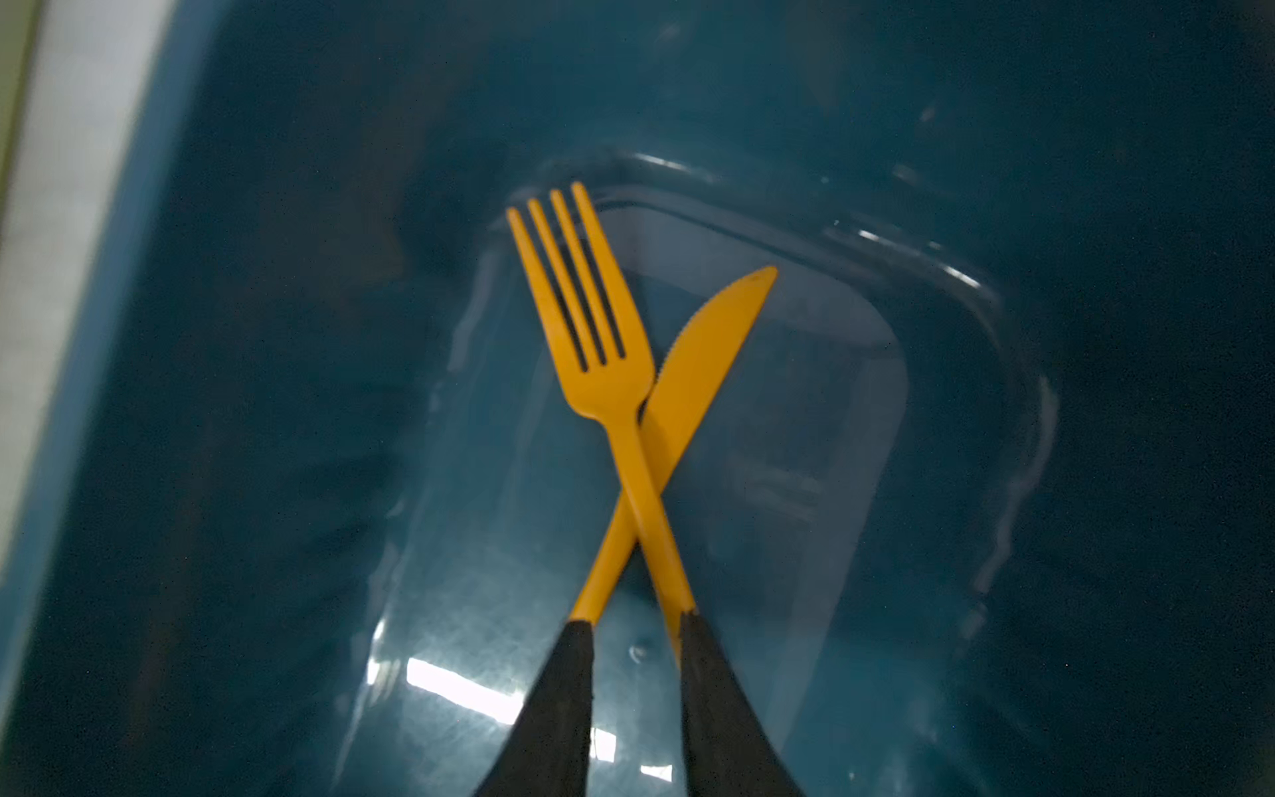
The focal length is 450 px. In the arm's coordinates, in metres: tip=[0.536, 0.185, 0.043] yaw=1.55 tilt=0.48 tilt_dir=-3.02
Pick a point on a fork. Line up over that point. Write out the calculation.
Fork: at (608, 383)
Going straight down, the gripper lands at: (628, 607)
Offset right in the image: about -0.004 m
Offset up in the image: about 0.051 m
Image right, in the arm's axes = (cos(yaw), sin(yaw)) = (cos(1.55), sin(1.55)) = (0.021, 1.000)
Image up, in the arm's axes = (-sin(yaw), cos(yaw)) = (-1.000, 0.021)
Move = offset right * image right + offset up * image up = -0.004 * (0.021, 1.000) + 0.051 * (-1.000, 0.021) = (-0.051, -0.003) m
Goal = tip + move = (0.536, 0.185) + (-0.051, -0.003) = (0.485, 0.182) m
Length of the move = sqrt((-0.051)^2 + (-0.003)^2) = 0.051 m
Lined up before moving (within 0.02 m)? 0.051 >= 0.02, so no
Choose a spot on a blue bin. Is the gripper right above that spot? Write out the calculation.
Blue bin: at (967, 496)
Going straight down, the gripper lands at: (628, 607)
Offset right in the image: about 0.077 m
Offset up in the image: about 0.026 m
Image right, in the arm's axes = (cos(yaw), sin(yaw)) = (cos(1.55), sin(1.55)) = (0.021, 1.000)
Image up, in the arm's axes = (-sin(yaw), cos(yaw)) = (-1.000, 0.021)
Move = offset right * image right + offset up * image up = 0.077 * (0.021, 1.000) + 0.026 * (-1.000, 0.021) = (-0.024, 0.078) m
Goal = tip + move = (0.536, 0.185) + (-0.024, 0.078) = (0.512, 0.263) m
Length of the move = sqrt((-0.024)^2 + 0.078^2) = 0.082 m
Lined up (within 0.02 m)? 0.082 >= 0.02, so no
